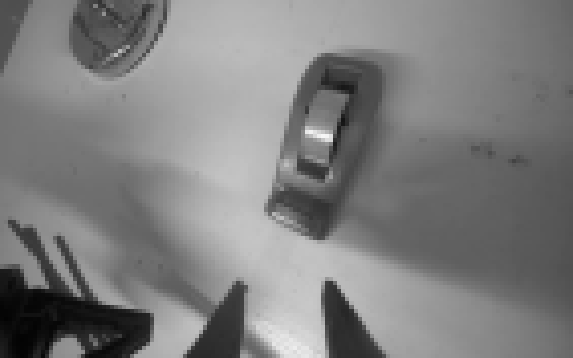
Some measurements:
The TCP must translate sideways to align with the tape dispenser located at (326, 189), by 1.0 inches right.
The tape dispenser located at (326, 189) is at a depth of 5.3 inches.
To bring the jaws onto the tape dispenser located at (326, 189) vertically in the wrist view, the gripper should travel 0.8 inches up.
